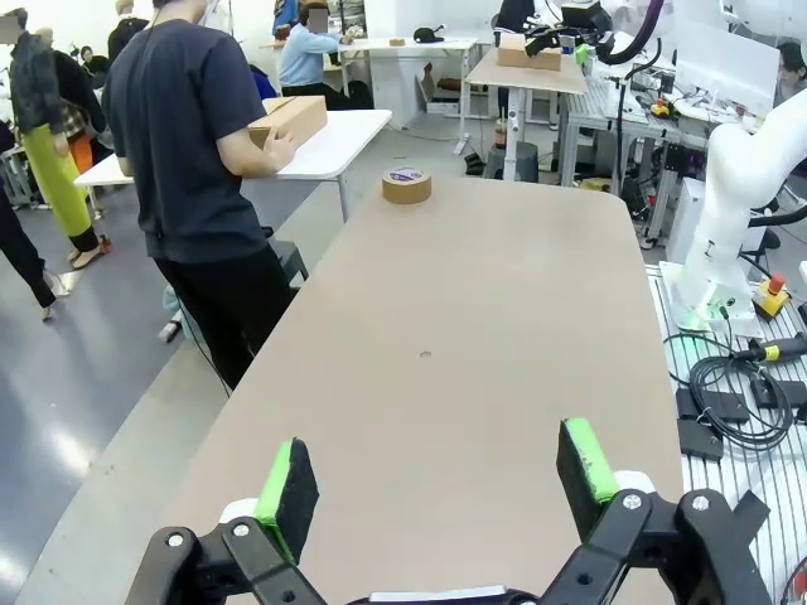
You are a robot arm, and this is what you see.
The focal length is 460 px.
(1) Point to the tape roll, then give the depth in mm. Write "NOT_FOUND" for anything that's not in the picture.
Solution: (406, 184), 938 millimeters
